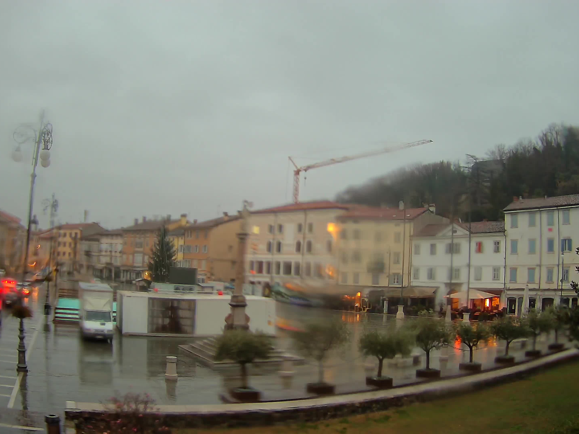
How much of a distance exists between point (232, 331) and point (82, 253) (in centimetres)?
712

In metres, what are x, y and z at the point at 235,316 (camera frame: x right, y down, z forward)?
(-1.75, 3.23, 15.42)

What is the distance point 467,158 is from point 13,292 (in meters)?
16.5

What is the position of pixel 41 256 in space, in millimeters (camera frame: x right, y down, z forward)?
(-6199, 995, 11804)

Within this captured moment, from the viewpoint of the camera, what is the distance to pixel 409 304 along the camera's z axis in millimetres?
20907

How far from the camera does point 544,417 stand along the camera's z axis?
33.9ft

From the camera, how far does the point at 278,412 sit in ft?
30.9

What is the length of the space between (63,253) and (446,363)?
41.7 ft

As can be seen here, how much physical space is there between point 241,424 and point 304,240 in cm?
539

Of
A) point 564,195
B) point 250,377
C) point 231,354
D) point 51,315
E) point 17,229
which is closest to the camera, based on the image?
point 17,229

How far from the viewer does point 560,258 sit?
2152 cm

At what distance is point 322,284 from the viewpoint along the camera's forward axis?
12.1 metres

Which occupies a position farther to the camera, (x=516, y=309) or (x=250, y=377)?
(x=516, y=309)

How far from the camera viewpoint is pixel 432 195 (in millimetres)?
17309

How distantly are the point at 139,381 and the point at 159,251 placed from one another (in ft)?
22.4

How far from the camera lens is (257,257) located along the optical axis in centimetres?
1597

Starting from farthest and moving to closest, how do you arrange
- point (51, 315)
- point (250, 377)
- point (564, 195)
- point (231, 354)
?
point (51, 315) → point (564, 195) → point (250, 377) → point (231, 354)

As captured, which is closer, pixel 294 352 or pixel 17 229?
pixel 17 229

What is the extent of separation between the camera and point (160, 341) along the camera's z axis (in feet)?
67.1

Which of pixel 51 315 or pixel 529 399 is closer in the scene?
pixel 529 399

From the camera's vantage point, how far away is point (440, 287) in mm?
22481

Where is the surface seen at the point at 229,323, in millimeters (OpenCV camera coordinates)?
(-1951, 3480, 15540)

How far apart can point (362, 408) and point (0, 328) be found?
16.8 m
